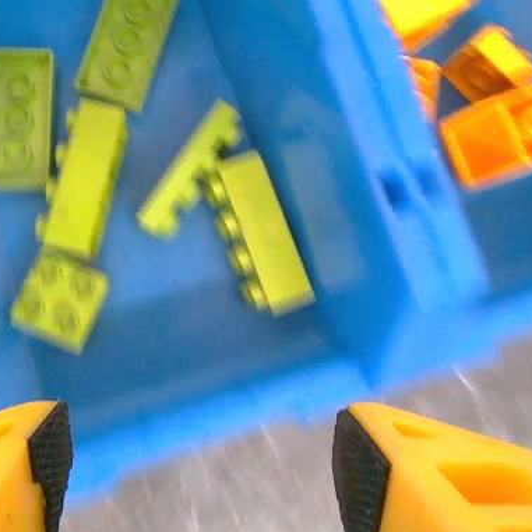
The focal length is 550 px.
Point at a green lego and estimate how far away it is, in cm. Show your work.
Location: (120, 62)
Endpoints: (94, 28), (161, 50)
Size in the image = √((161 - 94)² + (50 - 28)²) = 71 px
True size ≈ 3.3 cm
Depth = focal length · true size / size in the image = 550 · 3.3 / 71 = 25.6 cm
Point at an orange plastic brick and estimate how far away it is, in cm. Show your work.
Location: (524, 129)
Endpoints: (502, 94), (529, 170)
Size in the image = √((529 - 502)² + (170 - 94)²) = 81 px
True size ≈ 3.5 cm
Depth = focal length · true size / size in the image = 550 · 3.5 / 81 = 23.8 cm
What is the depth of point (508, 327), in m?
0.21
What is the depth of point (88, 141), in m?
0.23
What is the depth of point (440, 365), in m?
0.20
